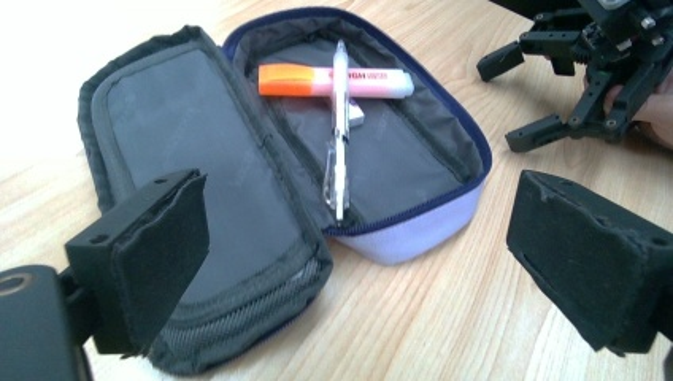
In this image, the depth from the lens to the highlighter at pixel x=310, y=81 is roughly 10.2 inches.
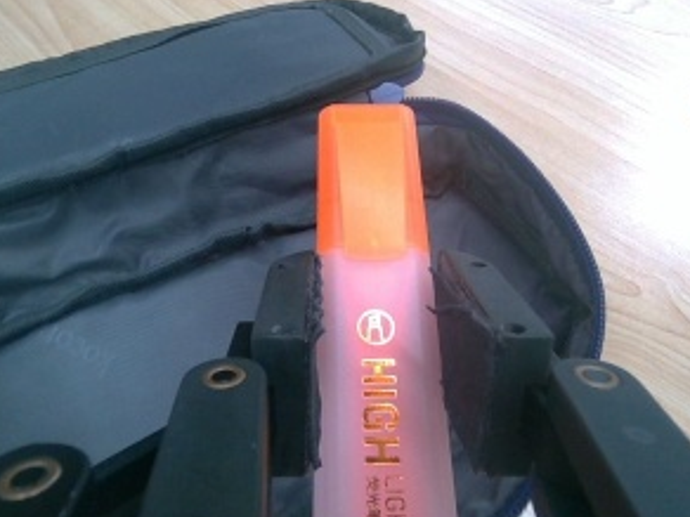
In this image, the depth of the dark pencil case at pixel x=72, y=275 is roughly 6.9 inches.
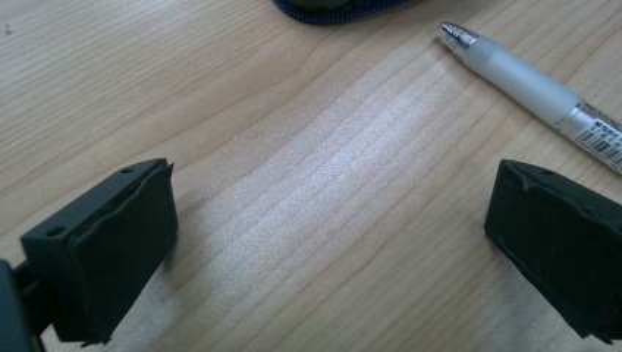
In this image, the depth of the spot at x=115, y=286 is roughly 2.5 inches.
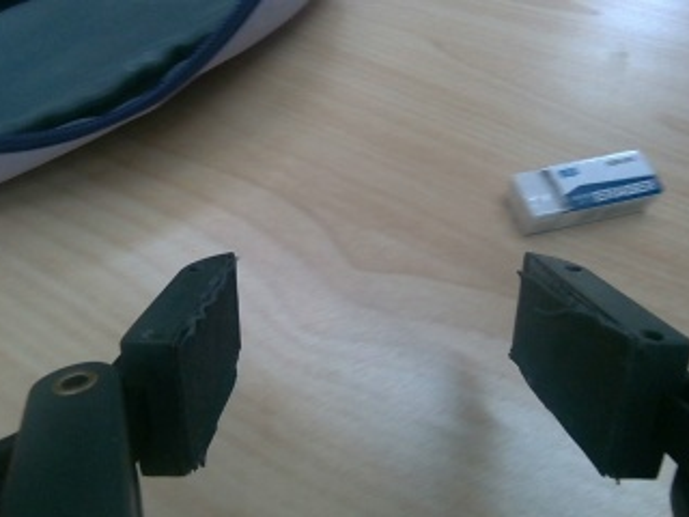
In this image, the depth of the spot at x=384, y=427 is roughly 4.8 inches.
